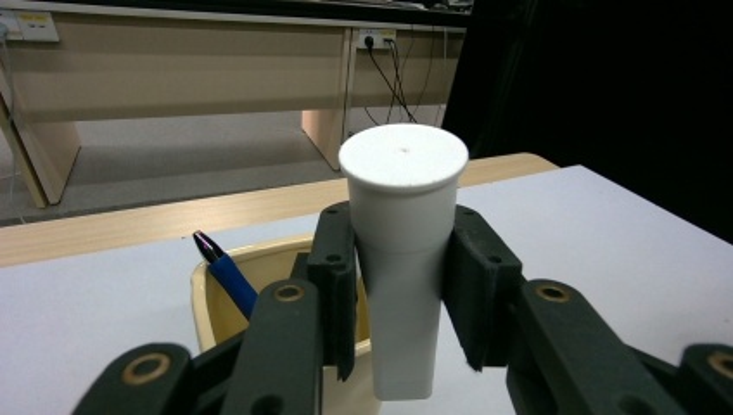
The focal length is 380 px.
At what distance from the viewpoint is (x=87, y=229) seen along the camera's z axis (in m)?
0.398

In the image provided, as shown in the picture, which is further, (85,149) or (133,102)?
(85,149)

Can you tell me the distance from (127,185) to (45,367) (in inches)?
64.19

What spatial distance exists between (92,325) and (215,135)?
2048 millimetres

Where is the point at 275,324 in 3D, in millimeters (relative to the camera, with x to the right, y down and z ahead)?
(-15, 19, 62)

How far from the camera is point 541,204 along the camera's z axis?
503 millimetres

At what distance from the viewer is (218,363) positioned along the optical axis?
0.219 feet

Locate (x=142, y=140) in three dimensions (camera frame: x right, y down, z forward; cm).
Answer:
(-120.0, -36.0, 200.4)

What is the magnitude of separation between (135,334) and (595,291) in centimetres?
41.0

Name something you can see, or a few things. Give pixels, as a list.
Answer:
- holder cup [216,312]

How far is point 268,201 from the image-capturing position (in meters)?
0.477

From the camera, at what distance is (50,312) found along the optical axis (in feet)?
0.931

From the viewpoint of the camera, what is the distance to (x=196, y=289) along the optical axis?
6.79 inches

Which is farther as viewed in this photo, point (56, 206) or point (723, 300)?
point (56, 206)

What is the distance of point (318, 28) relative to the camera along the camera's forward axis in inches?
59.35

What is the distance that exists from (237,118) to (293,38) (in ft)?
3.412

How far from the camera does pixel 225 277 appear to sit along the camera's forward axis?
18.1cm

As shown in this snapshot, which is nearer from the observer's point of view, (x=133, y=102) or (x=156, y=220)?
(x=156, y=220)
